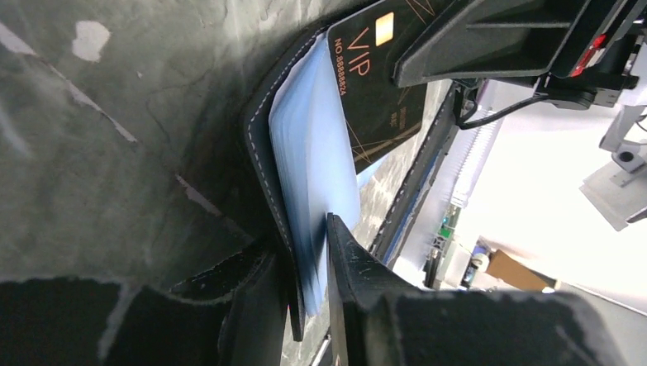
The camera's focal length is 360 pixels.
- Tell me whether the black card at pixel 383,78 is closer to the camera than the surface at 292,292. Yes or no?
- no
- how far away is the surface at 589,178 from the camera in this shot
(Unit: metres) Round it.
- It's 0.93 metres away.
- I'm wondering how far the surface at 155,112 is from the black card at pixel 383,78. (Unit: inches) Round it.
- It comes to 4 inches.
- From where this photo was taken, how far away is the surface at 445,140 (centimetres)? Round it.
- 42 centimetres.
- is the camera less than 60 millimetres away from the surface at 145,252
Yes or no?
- no
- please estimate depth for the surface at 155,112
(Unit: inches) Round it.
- 3 inches, roughly.
